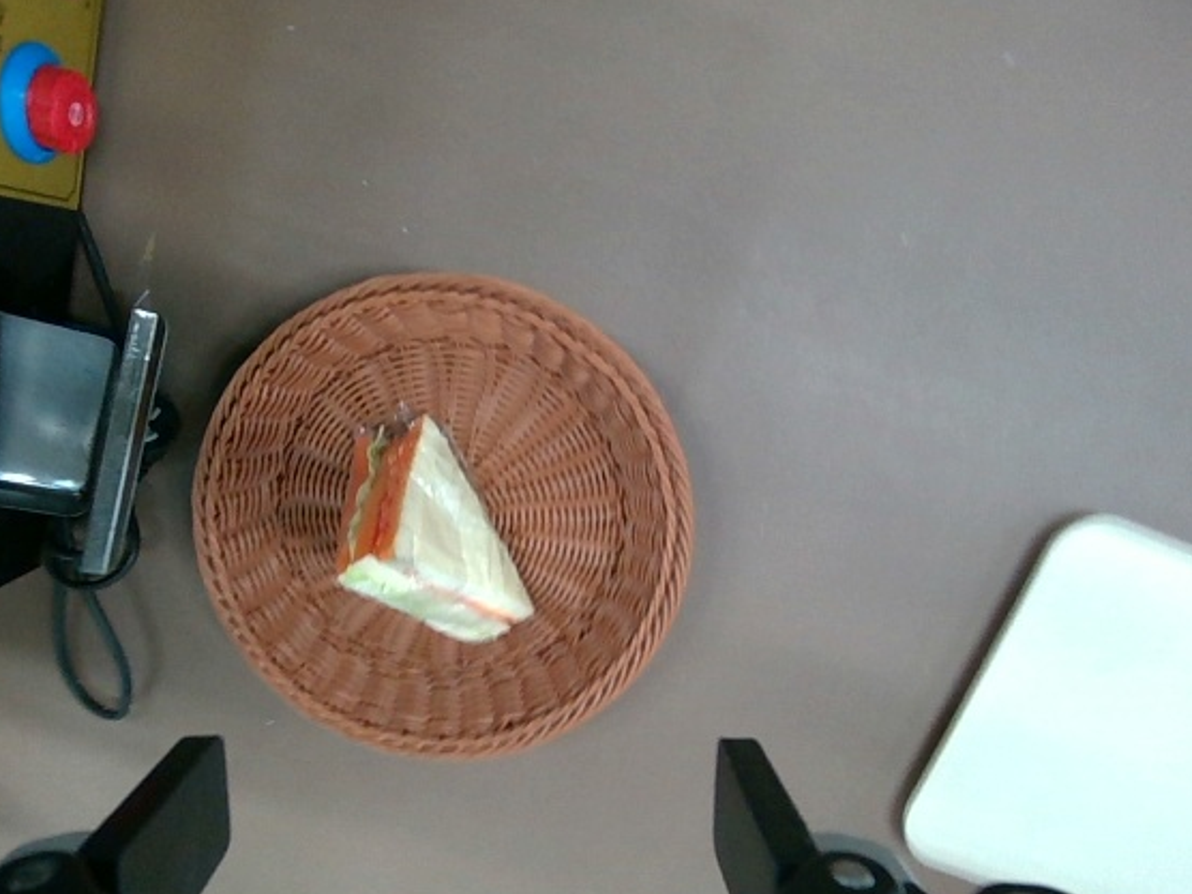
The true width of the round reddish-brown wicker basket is 0.289 m.
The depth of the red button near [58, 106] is 0.417 m.
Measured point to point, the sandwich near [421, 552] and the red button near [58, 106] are 0.290 m apart.
